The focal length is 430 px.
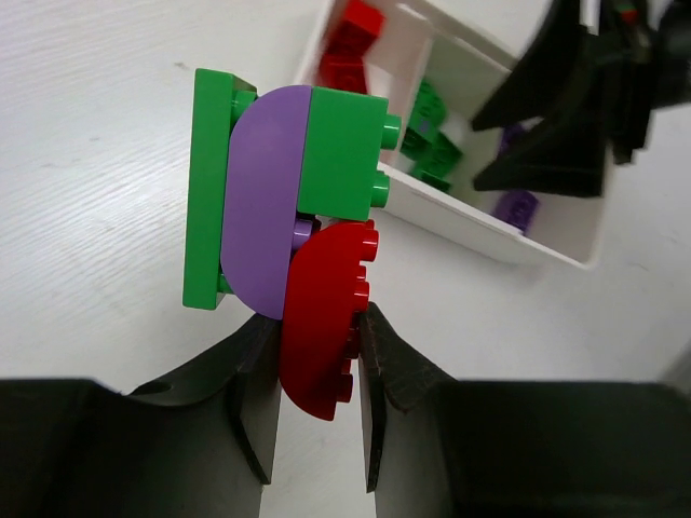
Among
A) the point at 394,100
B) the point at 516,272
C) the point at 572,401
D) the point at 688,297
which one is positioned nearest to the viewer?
the point at 572,401

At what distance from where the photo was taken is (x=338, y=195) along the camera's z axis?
0.364ft

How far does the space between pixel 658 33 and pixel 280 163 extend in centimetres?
20.7

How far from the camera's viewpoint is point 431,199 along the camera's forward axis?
0.31 metres

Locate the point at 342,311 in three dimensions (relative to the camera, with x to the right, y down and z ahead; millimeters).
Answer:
(2, 14, 122)

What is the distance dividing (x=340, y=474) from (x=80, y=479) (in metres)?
0.36

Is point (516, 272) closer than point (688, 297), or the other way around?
point (516, 272)

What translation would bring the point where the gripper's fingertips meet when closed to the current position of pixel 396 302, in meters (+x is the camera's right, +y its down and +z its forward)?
(0.060, 0.020, 0.241)

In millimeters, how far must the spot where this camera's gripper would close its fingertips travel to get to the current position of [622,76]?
180

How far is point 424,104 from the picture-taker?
0.38m

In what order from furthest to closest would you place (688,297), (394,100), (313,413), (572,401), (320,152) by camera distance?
(688,297) → (394,100) → (313,413) → (320,152) → (572,401)

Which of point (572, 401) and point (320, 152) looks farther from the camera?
point (320, 152)

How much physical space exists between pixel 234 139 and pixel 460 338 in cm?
35.3

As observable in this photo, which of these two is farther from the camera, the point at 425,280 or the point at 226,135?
the point at 425,280

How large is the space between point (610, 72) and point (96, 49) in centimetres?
33.9

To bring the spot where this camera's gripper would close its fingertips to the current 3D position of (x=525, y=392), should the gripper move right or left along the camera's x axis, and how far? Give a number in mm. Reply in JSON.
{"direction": "right", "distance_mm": 20}

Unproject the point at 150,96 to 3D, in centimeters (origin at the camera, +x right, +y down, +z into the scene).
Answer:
(-14.5, -13.0, 32.7)

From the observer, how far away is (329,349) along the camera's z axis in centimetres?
12.5

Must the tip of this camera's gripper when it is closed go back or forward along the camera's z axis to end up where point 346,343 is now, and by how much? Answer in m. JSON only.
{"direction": "back", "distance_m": 0.024}

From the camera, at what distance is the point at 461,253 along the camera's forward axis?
419 mm

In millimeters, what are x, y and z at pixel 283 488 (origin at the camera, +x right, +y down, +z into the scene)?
(-44, 185, 346)

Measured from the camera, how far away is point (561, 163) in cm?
25.8

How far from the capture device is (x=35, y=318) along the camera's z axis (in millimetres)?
293

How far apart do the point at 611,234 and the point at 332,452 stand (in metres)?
0.40

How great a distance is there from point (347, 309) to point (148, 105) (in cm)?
28.7

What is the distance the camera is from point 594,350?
474 mm

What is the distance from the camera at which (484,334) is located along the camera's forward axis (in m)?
0.42
